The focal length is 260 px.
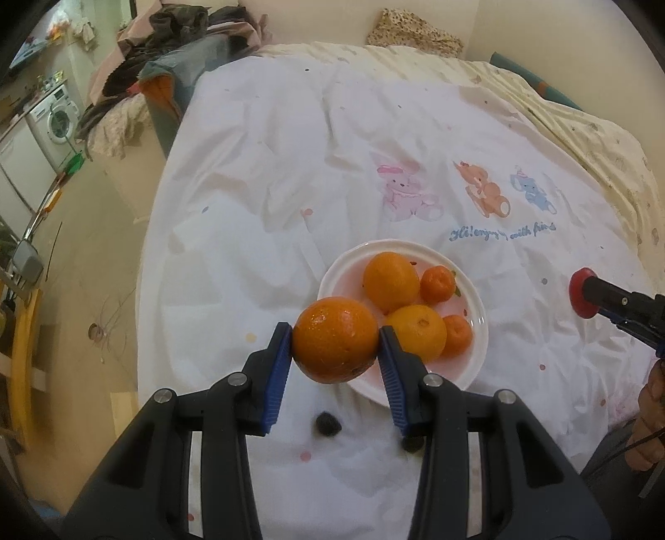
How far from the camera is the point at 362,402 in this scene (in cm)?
21.9

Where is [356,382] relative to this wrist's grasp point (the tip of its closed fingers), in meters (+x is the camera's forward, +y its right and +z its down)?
(0.079, 0.020, 0.067)

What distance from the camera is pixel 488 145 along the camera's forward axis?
48.3 cm

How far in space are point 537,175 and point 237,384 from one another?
69.8cm

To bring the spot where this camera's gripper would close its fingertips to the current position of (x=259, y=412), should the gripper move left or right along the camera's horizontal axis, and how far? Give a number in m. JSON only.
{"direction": "left", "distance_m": 0.022}

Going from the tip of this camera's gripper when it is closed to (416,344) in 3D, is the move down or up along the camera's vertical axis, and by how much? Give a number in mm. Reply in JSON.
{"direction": "down", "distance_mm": 34}

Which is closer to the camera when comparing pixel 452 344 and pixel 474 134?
pixel 452 344

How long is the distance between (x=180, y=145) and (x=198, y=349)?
0.30 meters

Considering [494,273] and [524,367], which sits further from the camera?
[494,273]

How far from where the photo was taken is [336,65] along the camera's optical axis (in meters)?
0.60

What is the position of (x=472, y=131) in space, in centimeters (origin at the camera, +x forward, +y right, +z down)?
(50.4, 34.2, -33.6)

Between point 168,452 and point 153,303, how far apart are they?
272mm

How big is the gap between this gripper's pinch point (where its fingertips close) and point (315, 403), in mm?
124

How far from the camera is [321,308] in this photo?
110 millimetres

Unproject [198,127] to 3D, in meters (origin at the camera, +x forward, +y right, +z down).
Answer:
(0.320, -0.214, -0.220)

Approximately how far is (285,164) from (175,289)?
0.24m

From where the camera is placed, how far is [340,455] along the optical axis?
18.9 cm

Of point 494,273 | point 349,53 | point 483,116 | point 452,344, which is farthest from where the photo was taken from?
point 349,53

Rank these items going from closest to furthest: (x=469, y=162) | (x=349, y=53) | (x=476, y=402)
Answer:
(x=476, y=402)
(x=469, y=162)
(x=349, y=53)

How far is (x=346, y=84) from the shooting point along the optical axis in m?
0.54

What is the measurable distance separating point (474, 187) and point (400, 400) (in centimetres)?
43.6

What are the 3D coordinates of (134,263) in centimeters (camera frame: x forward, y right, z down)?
(81.0, -81.3, -1.5)

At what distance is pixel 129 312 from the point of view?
2.339ft

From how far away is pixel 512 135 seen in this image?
1.803 ft

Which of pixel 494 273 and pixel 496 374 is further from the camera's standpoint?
pixel 494 273

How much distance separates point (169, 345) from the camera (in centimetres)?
21.6

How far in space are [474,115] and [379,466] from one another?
817mm
